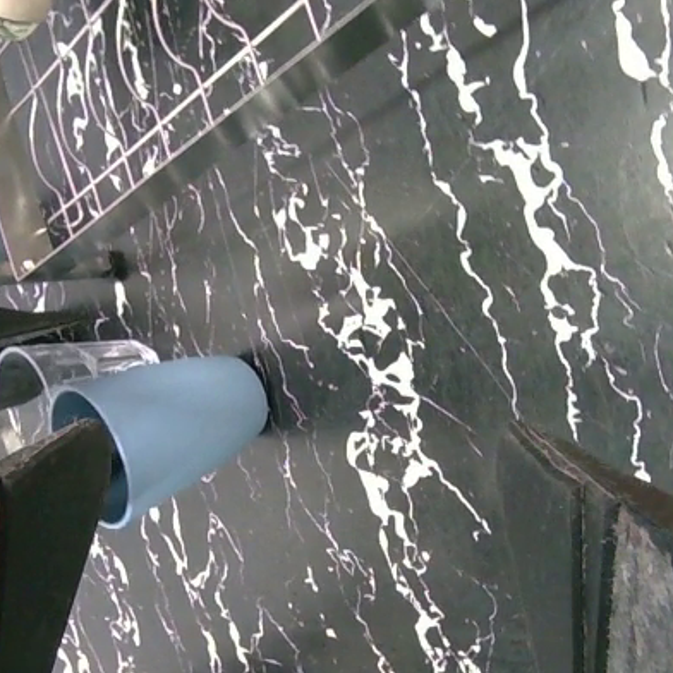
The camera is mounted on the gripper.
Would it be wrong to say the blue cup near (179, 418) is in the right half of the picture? yes
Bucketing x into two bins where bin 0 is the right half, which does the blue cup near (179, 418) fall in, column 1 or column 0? column 1
